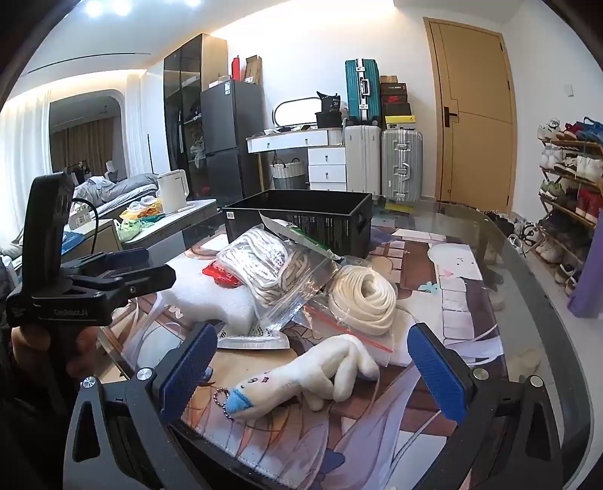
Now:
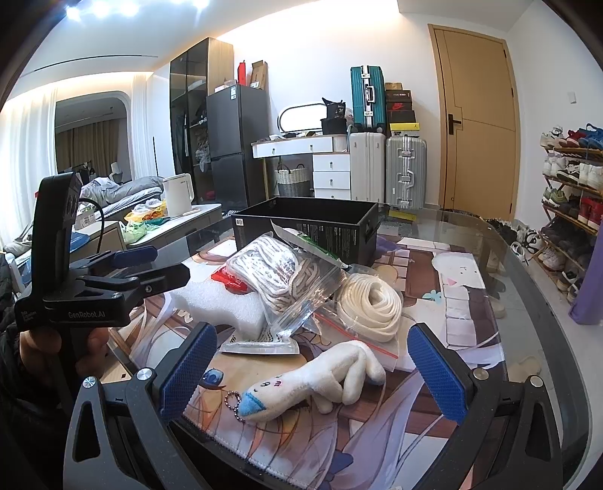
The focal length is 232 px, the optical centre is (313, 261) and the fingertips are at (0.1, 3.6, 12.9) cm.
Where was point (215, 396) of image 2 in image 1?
[204, 393]
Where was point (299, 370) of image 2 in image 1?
[288, 365]
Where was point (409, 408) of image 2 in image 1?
[404, 404]
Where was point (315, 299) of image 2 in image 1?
[305, 292]
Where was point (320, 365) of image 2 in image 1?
[309, 360]
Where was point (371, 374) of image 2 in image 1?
[363, 370]
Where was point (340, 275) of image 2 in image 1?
[332, 267]
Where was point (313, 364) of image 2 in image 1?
[302, 360]
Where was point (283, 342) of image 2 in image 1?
[273, 336]
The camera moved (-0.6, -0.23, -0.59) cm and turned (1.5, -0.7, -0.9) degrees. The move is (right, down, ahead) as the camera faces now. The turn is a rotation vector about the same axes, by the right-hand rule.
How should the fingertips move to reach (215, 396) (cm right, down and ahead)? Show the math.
Same point in image 1: (204, 393)
Lens distortion: too large to triangulate
Depth by eye ≈ 13.6 cm
Right of the camera ≈ -7.1 cm
Down from the camera ≈ 9.8 cm
Offset = (right, down, depth) - fingertips = (-7.1, 9.8, 13.6) - (0.1, 3.6, 12.9) = (-7.2, 6.2, 0.7) cm
Between the fingers? no
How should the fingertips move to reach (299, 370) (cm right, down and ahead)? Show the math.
Same point in image 1: (288, 365)
Lens distortion: too large to triangulate
Depth by eye ≈ 13.3 cm
Right of the camera ≈ -0.8 cm
Down from the camera ≈ 6.8 cm
Offset = (right, down, depth) - fingertips = (-0.8, 6.8, 13.3) - (0.1, 3.6, 12.9) = (-0.9, 3.2, 0.4) cm
Between the fingers? no
